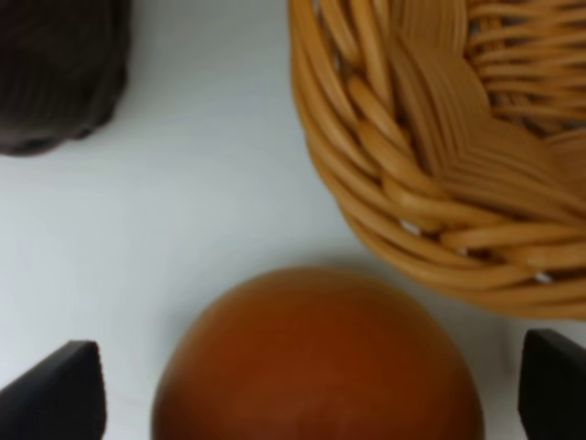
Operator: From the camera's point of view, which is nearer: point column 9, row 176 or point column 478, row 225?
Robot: point column 478, row 225
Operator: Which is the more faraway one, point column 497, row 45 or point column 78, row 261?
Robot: point column 78, row 261
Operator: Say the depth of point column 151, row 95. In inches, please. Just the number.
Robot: 6.4
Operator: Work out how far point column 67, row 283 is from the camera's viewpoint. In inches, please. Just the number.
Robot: 6.4
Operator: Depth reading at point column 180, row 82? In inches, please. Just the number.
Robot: 6.4
